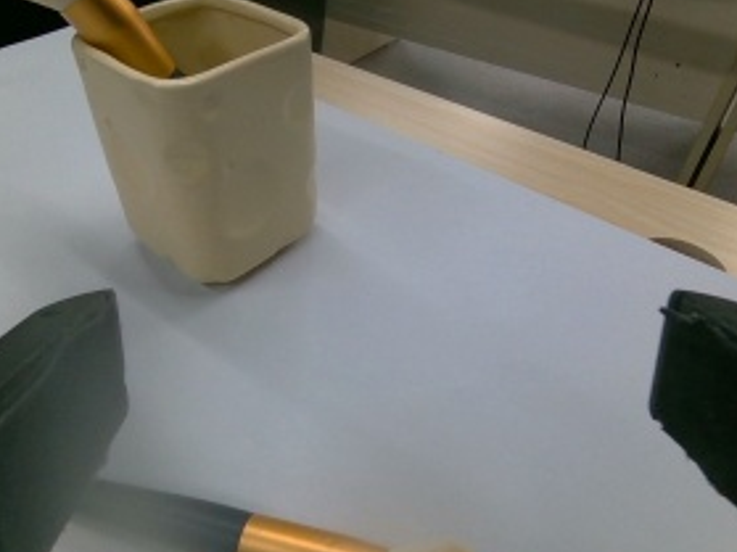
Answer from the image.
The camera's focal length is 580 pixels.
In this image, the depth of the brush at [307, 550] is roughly eighteen centimetres.
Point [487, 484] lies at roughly twenty-one centimetres from the camera.
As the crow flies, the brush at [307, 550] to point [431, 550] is four centimetres.
